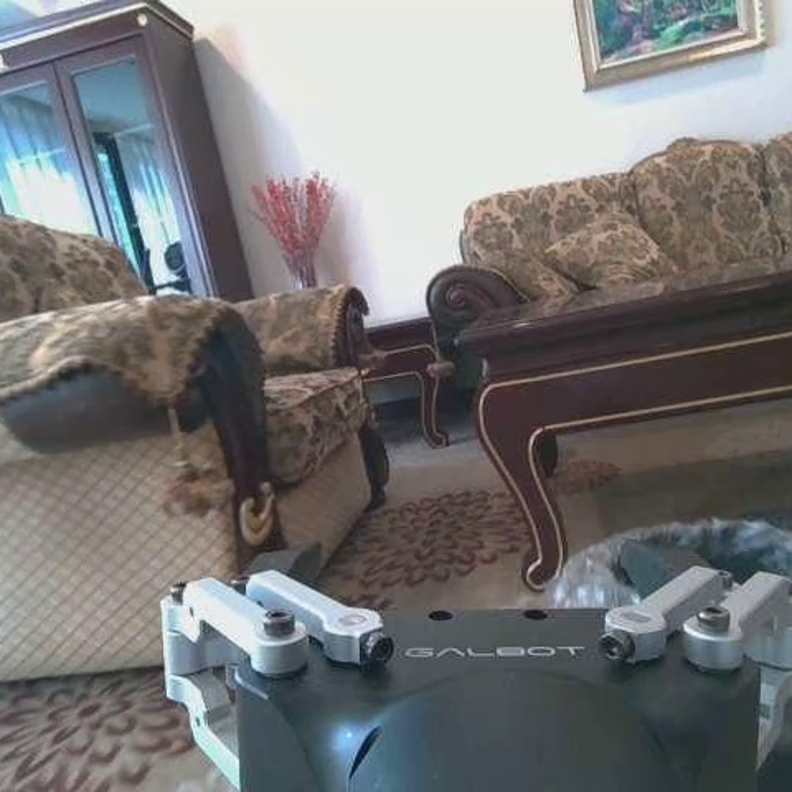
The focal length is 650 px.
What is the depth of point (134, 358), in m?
0.895
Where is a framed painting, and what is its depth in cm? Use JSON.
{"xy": [632, 40], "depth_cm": 290.2}
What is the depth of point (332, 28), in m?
3.067
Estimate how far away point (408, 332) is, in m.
2.434
